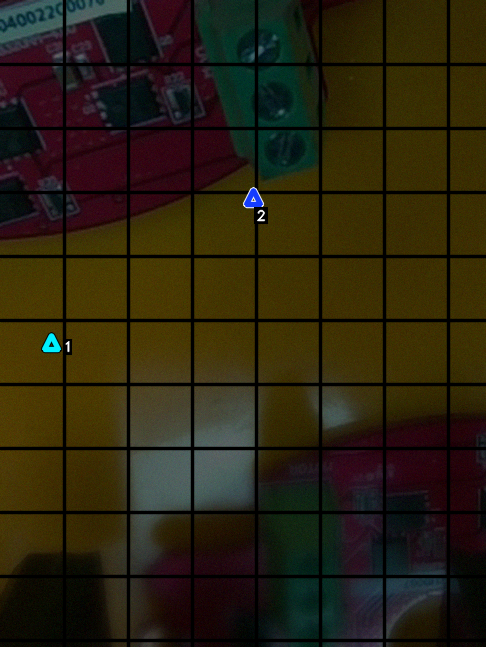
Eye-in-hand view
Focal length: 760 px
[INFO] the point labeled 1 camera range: 10.1 cm
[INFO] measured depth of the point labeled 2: 9.1 cm
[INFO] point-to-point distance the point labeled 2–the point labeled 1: 3.3 cm
